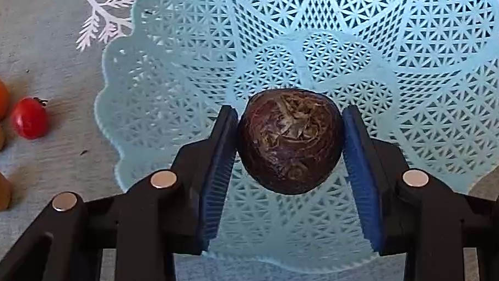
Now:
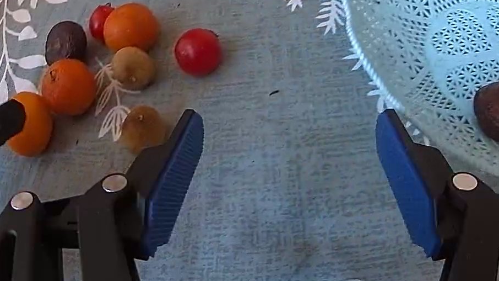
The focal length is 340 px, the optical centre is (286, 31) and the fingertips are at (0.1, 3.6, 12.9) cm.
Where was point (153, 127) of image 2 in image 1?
out of view
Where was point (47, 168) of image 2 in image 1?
out of view
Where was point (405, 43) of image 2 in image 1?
[198, 95]
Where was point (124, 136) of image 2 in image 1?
out of view
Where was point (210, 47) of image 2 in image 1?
[37, 114]
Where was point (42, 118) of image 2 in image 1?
out of view
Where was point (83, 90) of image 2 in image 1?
out of view
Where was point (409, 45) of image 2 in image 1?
[203, 96]
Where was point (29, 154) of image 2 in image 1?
out of view
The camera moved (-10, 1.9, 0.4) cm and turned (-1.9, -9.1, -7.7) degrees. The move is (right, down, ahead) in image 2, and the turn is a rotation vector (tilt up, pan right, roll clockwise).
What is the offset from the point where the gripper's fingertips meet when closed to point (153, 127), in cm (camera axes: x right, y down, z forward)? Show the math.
Same point in image 1: out of view, so can't triangulate
Estimated depth ~ 16.5 cm
Right of the camera ~ -7.0 cm
Down from the camera ~ 5.1 cm
Offset = (right, down, depth) - fingertips = (-7.0, 5.1, 16.5) - (0.1, 3.6, 12.9) = (-7.1, 1.5, 3.6) cm
Between the fingers? no
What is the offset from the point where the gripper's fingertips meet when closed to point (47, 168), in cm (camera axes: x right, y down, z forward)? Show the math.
Same point in image 1: out of view, so can't triangulate
Estimated depth ~ 16.0 cm
Right of the camera ~ -14.9 cm
Down from the camera ~ 8.5 cm
Offset = (right, down, depth) - fingertips = (-14.9, 8.5, 16.0) - (0.1, 3.6, 12.9) = (-15.0, 4.9, 3.1) cm
Between the fingers? no
